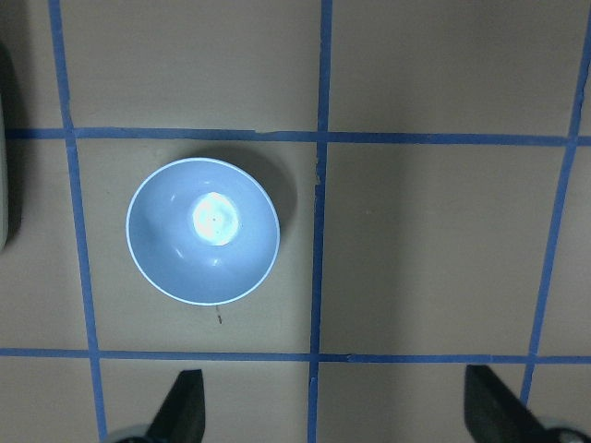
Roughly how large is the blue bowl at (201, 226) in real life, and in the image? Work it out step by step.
Real span ≈ 13.5 cm
Edges: (126, 231), (279, 231)
Span in the image = 279 − 126 = 153 px
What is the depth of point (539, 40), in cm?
38.9
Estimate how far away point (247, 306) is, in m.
0.46
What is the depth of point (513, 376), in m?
0.48
